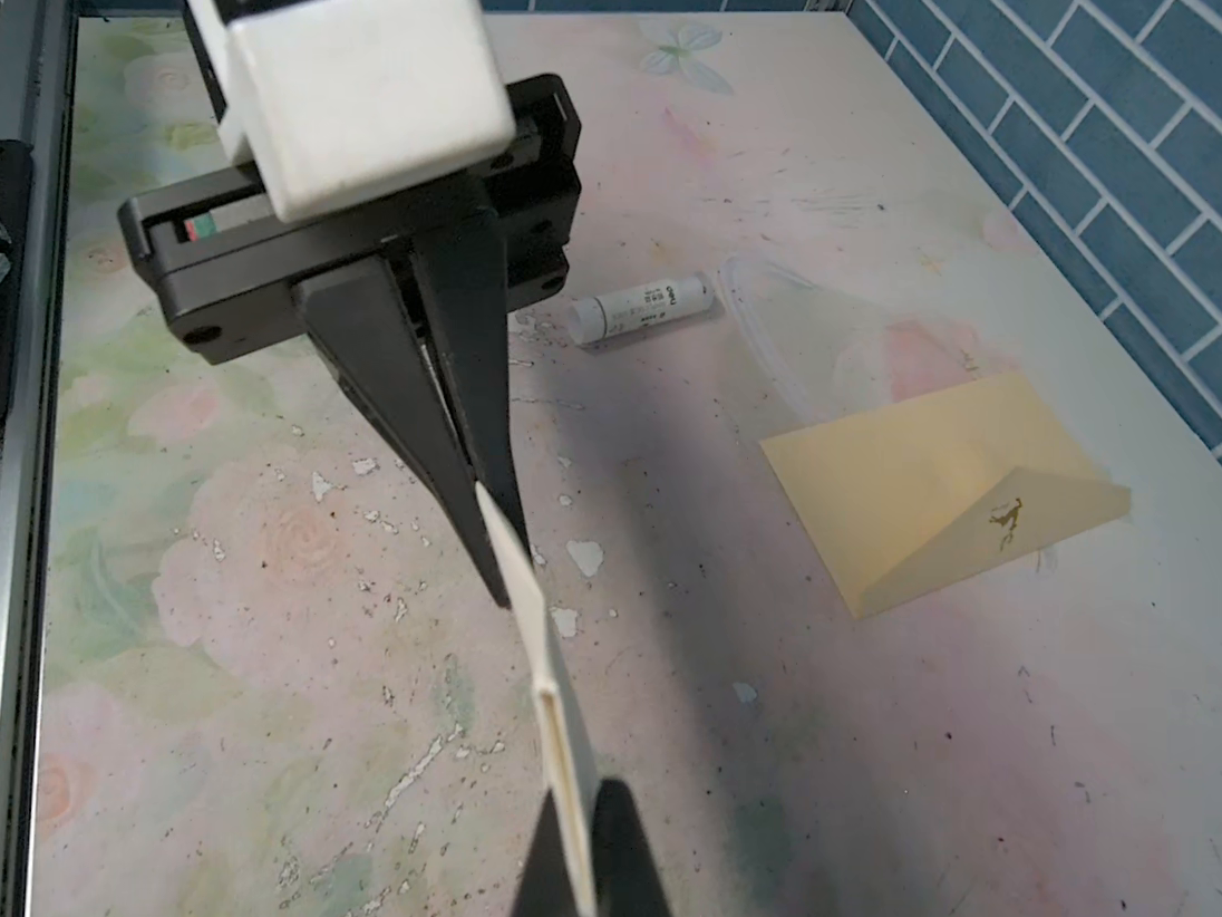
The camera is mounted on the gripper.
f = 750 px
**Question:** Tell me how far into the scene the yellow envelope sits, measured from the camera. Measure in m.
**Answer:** 0.472 m

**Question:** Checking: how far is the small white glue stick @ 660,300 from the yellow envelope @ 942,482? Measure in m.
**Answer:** 0.205 m

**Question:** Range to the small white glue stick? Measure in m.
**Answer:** 0.483 m

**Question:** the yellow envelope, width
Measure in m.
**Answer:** 0.111 m

